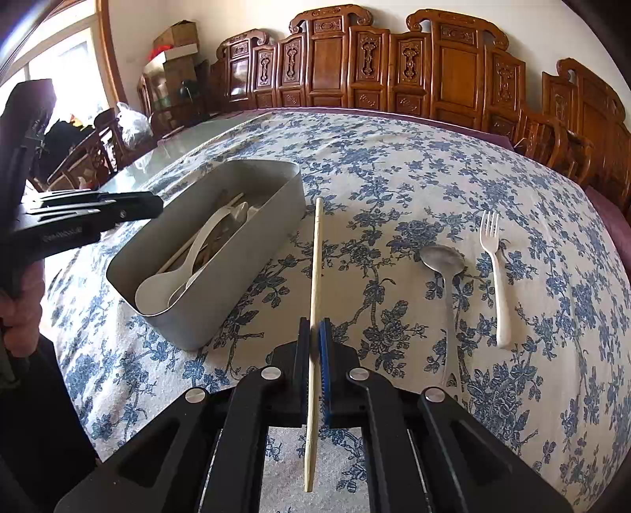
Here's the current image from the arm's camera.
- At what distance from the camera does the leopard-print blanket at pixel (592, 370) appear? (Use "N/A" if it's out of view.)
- N/A
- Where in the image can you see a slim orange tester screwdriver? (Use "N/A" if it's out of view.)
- N/A
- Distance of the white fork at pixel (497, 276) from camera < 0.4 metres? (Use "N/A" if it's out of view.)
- yep
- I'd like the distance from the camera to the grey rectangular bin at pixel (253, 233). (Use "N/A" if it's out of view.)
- 0.189 metres from the camera.
